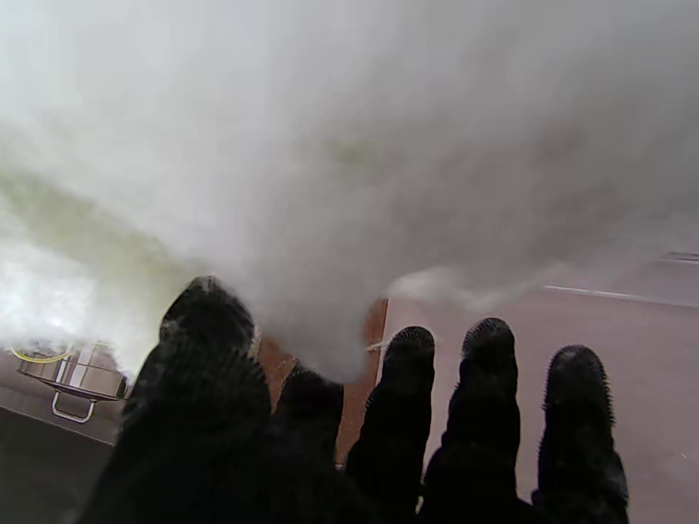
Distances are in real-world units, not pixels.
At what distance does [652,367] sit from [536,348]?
11.5 cm

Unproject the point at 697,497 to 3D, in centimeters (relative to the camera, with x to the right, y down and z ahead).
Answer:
(33.7, 22.8, 35.2)

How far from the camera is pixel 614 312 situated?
415mm

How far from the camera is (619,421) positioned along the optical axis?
15.13 inches

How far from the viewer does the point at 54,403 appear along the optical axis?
59.3 centimetres

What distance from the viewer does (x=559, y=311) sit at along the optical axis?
1.407ft

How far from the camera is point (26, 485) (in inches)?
22.31

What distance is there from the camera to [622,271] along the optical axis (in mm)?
422

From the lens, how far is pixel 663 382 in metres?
0.386

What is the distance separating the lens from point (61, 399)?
0.592 m

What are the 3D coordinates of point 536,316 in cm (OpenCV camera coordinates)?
(21.0, 6.1, 43.3)

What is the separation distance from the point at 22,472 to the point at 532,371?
70.9 cm

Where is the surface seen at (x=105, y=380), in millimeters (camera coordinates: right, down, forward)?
(-345, 168, 575)

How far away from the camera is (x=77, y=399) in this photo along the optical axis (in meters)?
0.582
